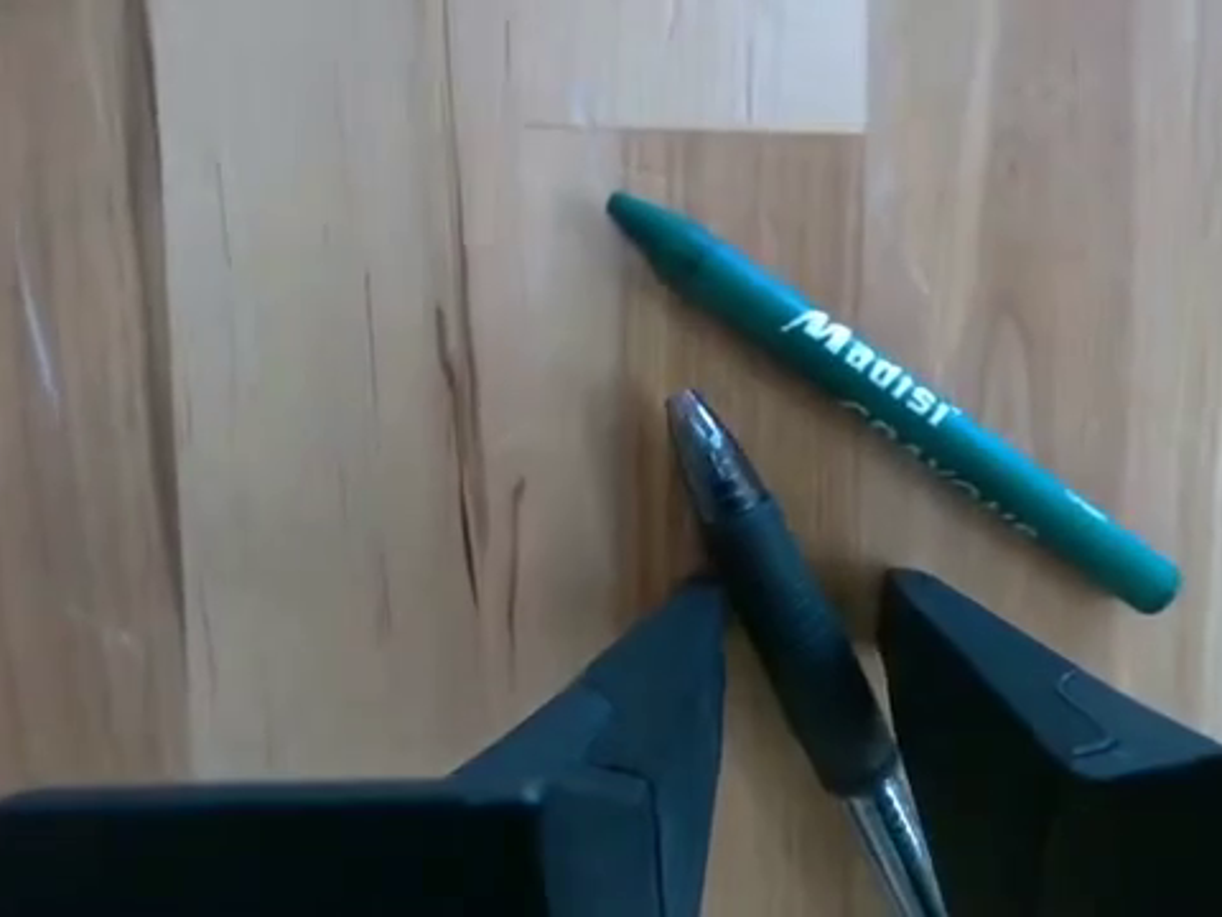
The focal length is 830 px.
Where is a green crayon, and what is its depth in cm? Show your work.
Position in the image: (887, 401)
Edges: (610, 202), (1174, 600)
Apparent size = √((1174 - 610)² + (600 - 202)²) = 690 px
Real size ≈ 7.8 cm
Distance from the camera = focal length · real size / apparent size = 830 · 7.8 / 690 = 9.4 cm
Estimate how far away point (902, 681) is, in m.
0.092
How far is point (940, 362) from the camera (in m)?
0.092
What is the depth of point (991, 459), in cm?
9.3
